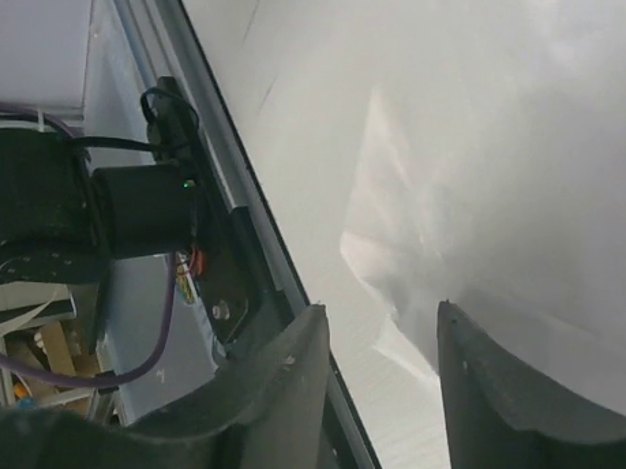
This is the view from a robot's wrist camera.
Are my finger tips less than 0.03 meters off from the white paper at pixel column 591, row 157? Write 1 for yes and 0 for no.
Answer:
0
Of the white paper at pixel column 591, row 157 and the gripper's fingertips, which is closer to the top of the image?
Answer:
the white paper at pixel column 591, row 157
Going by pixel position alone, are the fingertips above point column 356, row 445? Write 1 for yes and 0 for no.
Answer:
1
